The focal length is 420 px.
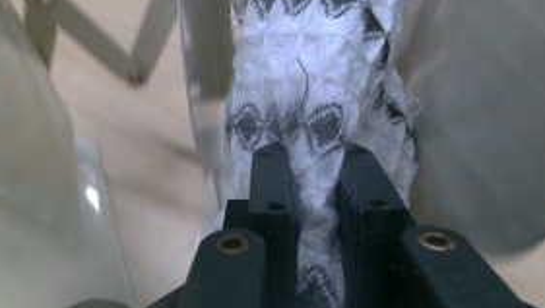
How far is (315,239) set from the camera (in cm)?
9.4

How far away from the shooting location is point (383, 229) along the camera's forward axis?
7.7cm

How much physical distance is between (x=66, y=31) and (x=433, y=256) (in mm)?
186

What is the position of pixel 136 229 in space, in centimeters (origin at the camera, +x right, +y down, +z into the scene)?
(-7.0, 3.9, 21.8)

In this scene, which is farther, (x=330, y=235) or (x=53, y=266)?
(x=53, y=266)

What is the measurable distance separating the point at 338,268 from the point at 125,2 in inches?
12.38

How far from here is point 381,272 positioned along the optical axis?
0.258 feet

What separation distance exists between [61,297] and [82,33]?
12.3 centimetres

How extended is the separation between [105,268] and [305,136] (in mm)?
149

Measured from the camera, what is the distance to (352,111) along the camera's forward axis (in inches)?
4.06

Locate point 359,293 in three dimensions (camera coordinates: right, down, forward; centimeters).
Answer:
(1.7, 2.7, 8.0)

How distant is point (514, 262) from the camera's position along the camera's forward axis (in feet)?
0.700

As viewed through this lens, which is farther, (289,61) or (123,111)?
(123,111)

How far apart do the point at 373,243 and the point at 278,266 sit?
18mm

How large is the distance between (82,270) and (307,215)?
0.503 feet

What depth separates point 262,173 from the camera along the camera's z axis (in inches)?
3.54

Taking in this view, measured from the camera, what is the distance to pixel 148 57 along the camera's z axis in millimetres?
211

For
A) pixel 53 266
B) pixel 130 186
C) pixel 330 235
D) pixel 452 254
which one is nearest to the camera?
pixel 452 254

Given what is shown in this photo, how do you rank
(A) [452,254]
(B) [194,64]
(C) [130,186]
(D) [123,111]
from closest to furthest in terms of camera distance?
(A) [452,254]
(B) [194,64]
(C) [130,186]
(D) [123,111]

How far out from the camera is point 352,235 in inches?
3.31

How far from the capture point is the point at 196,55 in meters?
0.182

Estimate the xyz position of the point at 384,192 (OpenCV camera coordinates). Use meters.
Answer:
(0.022, 0.008, 0.083)
